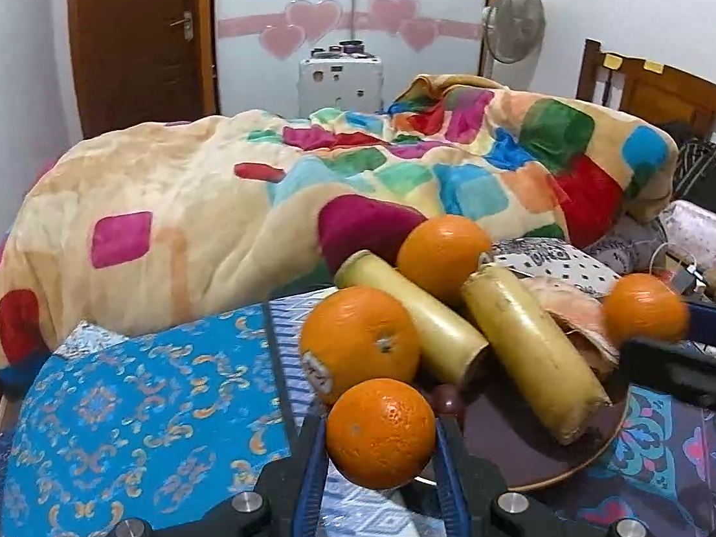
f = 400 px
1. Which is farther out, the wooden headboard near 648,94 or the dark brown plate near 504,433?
the wooden headboard
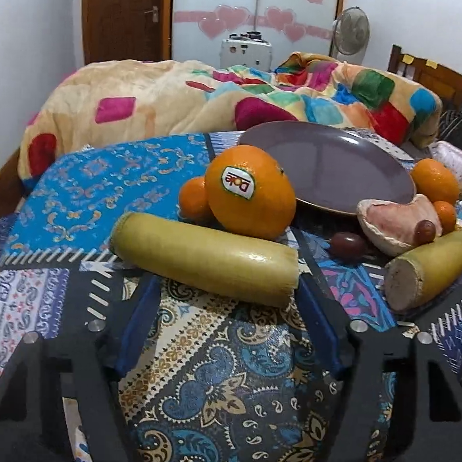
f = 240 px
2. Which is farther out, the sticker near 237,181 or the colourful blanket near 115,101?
the colourful blanket
